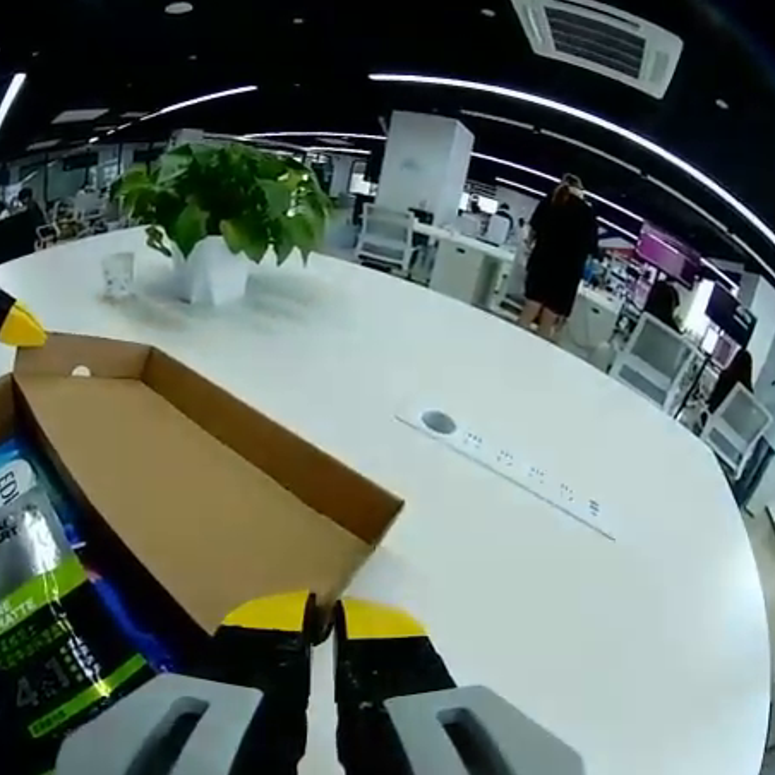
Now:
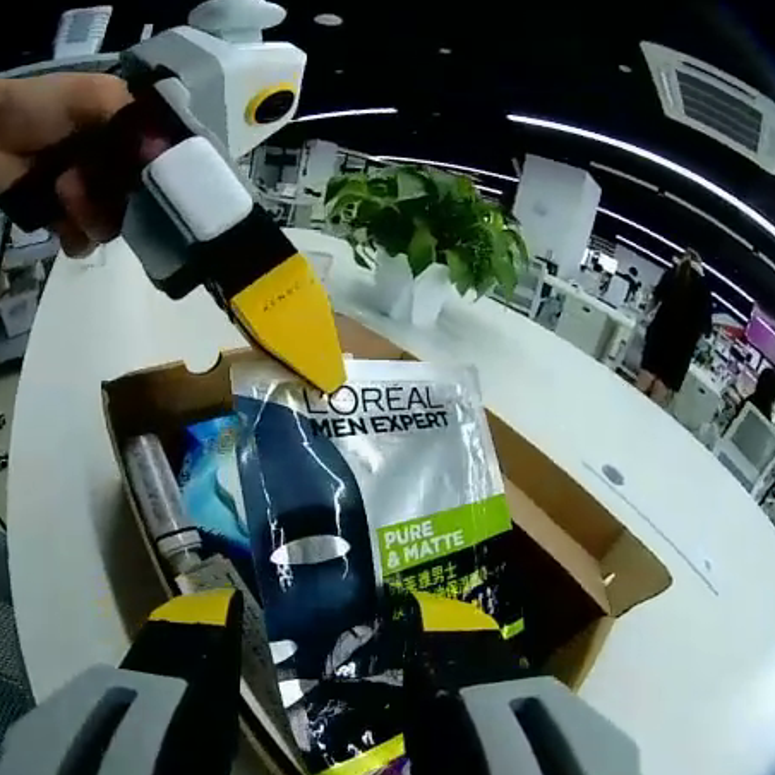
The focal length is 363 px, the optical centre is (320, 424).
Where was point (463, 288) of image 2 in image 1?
[258, 256]
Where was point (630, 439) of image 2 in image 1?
[478, 376]
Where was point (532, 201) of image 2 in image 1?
[400, 156]
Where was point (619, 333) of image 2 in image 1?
[502, 268]
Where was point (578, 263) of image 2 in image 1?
[456, 208]
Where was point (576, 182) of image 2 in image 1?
[446, 131]
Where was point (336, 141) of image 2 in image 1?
[201, 127]
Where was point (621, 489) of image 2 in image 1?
[451, 437]
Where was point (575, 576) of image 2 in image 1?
[186, 607]
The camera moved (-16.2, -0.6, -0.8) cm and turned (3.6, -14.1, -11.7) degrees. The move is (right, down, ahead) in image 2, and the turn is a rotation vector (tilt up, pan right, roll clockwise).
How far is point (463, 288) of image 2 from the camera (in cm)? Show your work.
Match in image 1: (258, 256)
Lens distortion: too large to triangulate
Depth by eye ≈ 56.0 cm
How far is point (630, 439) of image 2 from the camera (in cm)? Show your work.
Match in image 1: (478, 376)
Lens distortion: too large to triangulate
Depth by eye ≈ 45.7 cm
